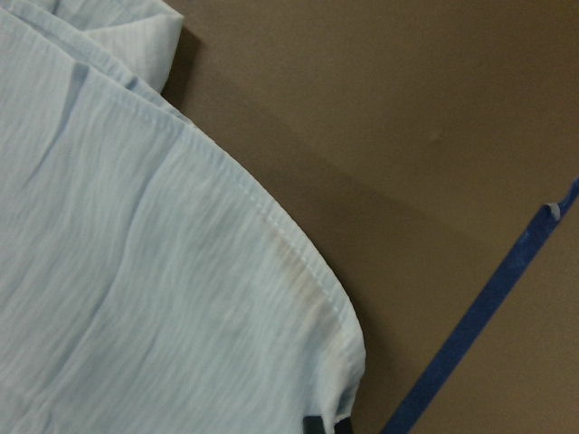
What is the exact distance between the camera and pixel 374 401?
18.9cm

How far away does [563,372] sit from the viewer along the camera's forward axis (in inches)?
7.06

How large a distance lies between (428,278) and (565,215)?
0.06 meters

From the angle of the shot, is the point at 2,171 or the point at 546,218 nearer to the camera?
the point at 546,218

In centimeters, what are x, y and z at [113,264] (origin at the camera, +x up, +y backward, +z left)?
(-2.4, -20.3, 8.6)

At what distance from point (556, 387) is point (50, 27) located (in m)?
0.29

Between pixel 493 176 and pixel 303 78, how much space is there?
96mm

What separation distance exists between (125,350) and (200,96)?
12.8 cm

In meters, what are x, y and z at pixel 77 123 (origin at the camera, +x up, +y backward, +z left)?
(0.046, -0.206, 0.105)

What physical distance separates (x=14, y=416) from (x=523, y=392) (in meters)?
0.24

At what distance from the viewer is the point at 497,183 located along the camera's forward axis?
0.18 m

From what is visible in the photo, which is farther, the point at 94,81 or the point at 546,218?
the point at 94,81

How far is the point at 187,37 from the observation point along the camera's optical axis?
0.20 m

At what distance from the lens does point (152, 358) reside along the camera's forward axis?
20.0cm

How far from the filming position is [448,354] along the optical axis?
185mm

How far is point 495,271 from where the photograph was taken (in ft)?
0.60

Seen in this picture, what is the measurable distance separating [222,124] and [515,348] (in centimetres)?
16.6

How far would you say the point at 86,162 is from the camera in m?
0.21

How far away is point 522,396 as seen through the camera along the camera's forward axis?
7.13 inches

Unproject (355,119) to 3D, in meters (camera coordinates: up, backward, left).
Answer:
(0.044, -0.191, -0.030)
